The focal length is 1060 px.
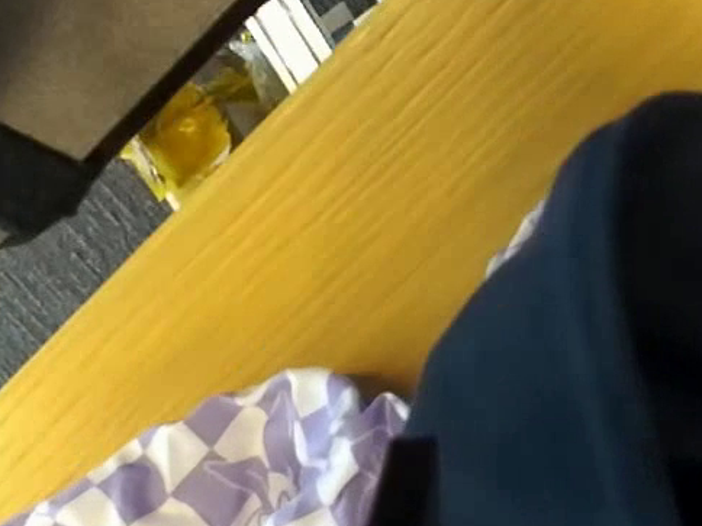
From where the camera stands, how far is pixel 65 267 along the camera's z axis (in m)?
1.174

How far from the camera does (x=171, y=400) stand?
30.2cm

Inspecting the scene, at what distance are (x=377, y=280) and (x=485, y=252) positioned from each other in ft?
0.097

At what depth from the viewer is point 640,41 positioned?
25.7 centimetres

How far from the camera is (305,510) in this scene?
0.809 ft

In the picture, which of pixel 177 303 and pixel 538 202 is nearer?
pixel 538 202

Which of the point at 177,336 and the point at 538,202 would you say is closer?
the point at 538,202

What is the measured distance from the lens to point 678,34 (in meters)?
0.254

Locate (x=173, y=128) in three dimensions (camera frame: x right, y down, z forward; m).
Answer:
(-0.111, -0.086, 0.735)

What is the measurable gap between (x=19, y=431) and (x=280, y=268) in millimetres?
91

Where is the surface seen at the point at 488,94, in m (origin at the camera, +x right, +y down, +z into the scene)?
(0.035, -0.042, 0.269)

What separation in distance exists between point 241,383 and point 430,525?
0.167 meters

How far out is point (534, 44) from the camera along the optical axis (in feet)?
0.867

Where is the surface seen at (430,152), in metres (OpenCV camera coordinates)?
(0.020, -0.028, 0.275)

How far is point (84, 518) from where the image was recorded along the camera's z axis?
0.270 meters

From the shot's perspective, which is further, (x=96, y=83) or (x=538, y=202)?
(x=96, y=83)

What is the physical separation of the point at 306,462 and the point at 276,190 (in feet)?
0.241

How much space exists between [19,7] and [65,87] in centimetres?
2.3

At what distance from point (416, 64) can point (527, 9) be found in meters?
0.031

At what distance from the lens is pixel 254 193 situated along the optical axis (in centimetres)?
28.9

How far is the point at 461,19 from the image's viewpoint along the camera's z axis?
0.882ft
